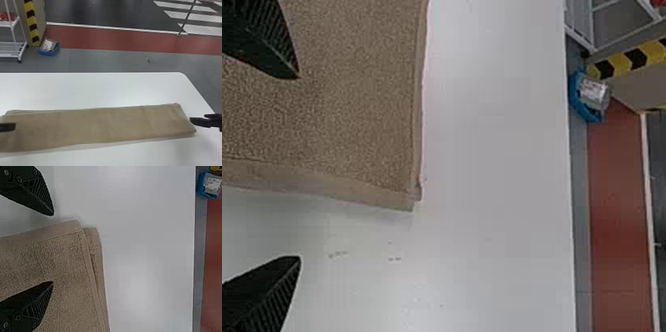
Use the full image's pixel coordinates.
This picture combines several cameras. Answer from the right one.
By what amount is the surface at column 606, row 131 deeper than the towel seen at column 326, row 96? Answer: The distance from the camera to the surface at column 606, row 131 exceeds that to the towel seen at column 326, row 96 by 2.1 m.
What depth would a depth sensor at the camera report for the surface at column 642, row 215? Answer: The scene depth at the surface at column 642, row 215 is 2.6 m.
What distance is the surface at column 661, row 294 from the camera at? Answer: From the look of it, the surface at column 661, row 294 is 2.6 m from the camera.
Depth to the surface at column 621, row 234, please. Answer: The distance between the lens and the surface at column 621, row 234 is 2.3 m.
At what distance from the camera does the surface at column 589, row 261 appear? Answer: Looking through the camera, the surface at column 589, row 261 is about 2.0 m away.
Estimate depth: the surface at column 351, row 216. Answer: The surface at column 351, row 216 lies at roughly 0.3 m from the camera.
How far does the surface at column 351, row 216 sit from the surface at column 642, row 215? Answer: As the crow flies, the surface at column 642, row 215 to the surface at column 351, row 216 is 2.8 m.
